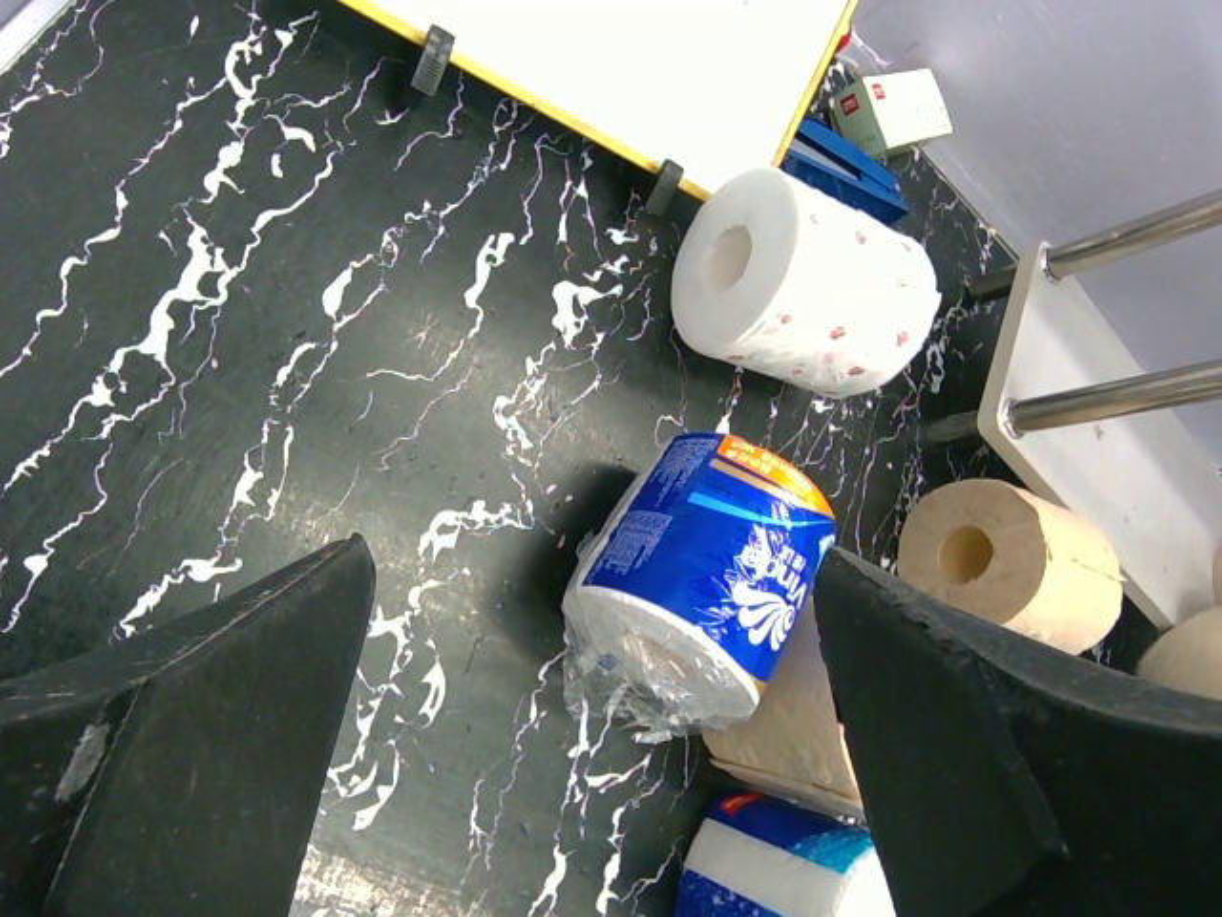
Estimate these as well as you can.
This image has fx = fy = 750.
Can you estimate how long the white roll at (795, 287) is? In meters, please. 0.153 metres.
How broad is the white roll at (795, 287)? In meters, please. 0.098 metres.
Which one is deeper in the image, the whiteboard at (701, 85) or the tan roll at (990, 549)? The tan roll.
